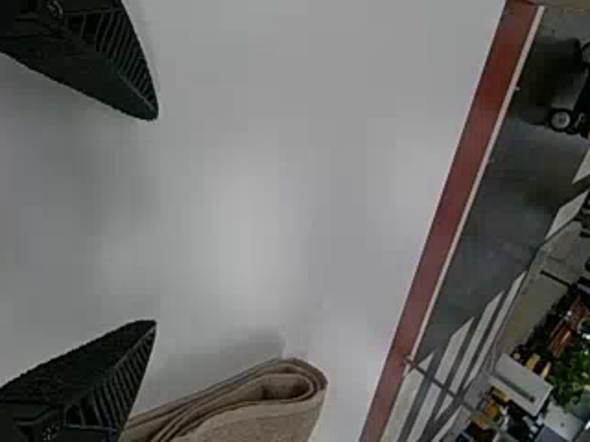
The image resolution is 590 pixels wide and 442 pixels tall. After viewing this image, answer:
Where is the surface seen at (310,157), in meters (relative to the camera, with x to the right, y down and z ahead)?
(0.011, -0.044, 0.274)

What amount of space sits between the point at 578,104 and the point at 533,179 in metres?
0.791

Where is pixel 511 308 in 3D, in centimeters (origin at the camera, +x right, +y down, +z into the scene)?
(319.3, 129.1, 569.7)

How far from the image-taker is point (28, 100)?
154mm

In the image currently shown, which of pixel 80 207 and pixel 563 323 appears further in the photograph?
pixel 563 323

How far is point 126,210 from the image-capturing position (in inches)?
7.90

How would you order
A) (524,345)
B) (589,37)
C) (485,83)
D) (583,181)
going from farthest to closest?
(524,345)
(583,181)
(589,37)
(485,83)

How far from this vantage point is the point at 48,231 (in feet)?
0.591

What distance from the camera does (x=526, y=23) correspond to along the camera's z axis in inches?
89.30

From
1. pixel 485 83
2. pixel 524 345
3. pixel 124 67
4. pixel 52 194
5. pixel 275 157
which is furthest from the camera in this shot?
pixel 524 345

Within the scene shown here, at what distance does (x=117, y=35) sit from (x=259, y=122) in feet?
0.322

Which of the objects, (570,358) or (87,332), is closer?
(87,332)

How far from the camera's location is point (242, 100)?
21.8 cm

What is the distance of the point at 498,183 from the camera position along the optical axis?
3.082 m

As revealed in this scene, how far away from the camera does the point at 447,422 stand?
249.32 inches

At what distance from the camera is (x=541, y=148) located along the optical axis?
347.9 centimetres

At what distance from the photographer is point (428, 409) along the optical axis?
16.032 ft

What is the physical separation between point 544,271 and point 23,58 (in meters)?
7.190

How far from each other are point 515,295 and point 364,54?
20.315 ft

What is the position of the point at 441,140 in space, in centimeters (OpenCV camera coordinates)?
(14.8, -8.1, 39.6)

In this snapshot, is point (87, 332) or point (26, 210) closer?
point (26, 210)

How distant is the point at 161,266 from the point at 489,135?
279.1 centimetres

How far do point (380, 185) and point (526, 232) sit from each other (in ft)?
15.809
